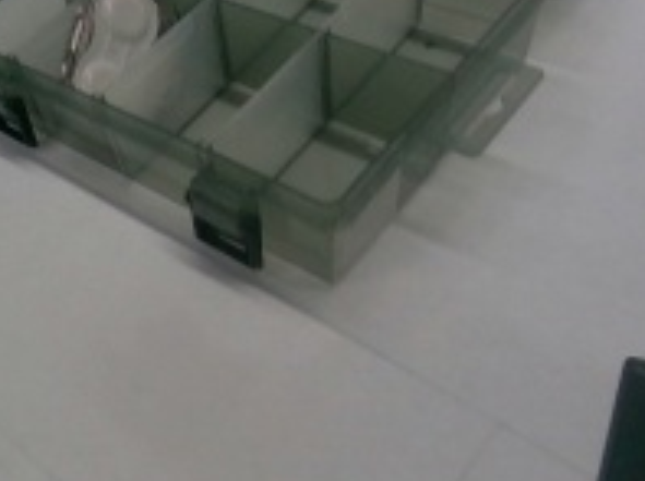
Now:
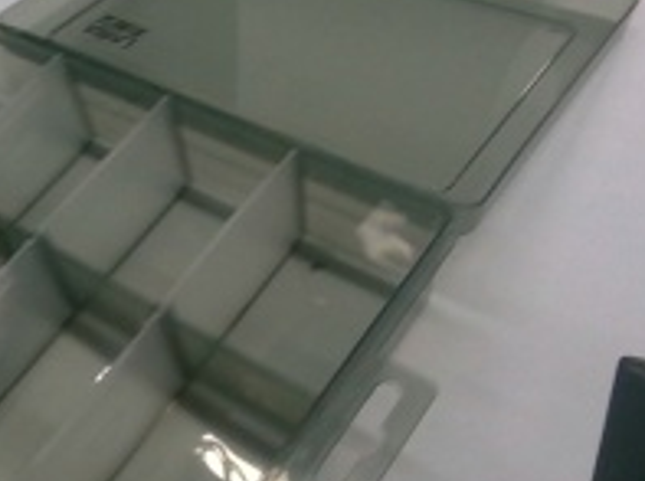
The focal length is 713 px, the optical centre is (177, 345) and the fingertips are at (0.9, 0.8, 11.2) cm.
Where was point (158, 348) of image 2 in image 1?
[314, 69]
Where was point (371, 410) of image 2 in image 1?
[491, 96]
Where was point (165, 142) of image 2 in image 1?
out of view
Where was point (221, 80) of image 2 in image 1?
out of view
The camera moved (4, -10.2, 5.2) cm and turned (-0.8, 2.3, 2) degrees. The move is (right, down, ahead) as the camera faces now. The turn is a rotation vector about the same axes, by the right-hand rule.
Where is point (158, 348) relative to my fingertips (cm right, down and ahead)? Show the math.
In image 1: (314, 69)
Lens distortion: small
Corrected for the turn = (314, 69) rotated by (0.8, -2.3, -2) degrees = (275, 55)
Disparity in y = 55 - 348 = -293 px
Pixels from centre = 55 - 345 = -290 px
Depth = (focal length · move down - pixels from centre · move ahead) / disparity = (713 · (-10.2) - (-290) · 5.2) / (-293) = (-7272.6 - (-1508)) / (-293) = -5764.6 / (-293) = 19.7 cm
Right of the camera = (x - centre x) · depth / focal length = (158 - 177) · 19.7 / 713 = -0.5 cm
Down from the camera = (y - centre y) · depth / focal length = (348 - 345) · 19.7 / 713 = 0.1 cm
From the fingertips = (right, down, depth) - fingertips = (-0.5, 0.1, 19.7) - (0.9, 0.8, 11.2) = (-1.4, -0.7, 8.5) cm
Between the fingers? no
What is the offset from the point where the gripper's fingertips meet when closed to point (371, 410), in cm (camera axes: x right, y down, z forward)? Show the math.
In image 1: (491, 96)
Lens distortion: small
Corrected for the turn = (491, 96) rotated by (0.8, -2.3, -2) degrees = (450, 79)
Disparity in y = 79 - 410 = -331 px
Pixels from centre = 79 - 345 = -266 px
Depth = (focal length · move down - pixels from centre · move ahead) / disparity = (713 · (-10.2) - (-266) · 5.2) / (-331) = (-7272.6 - (-1383.2)) / (-331) = -5889.4 / (-331) = 17.8 cm
Right of the camera = (x - centre x) · depth / focal length = (371 - 177) · 17.8 / 713 = 4.8 cm
Down from the camera = (y - centre y) · depth / focal length = (410 - 345) · 17.8 / 713 = 1.6 cm
From the fingertips = (right, down, depth) - fingertips = (4.8, 1.6, 17.8) - (0.9, 0.8, 11.2) = (3.9, 0.8, 6.6) cm
Between the fingers? no
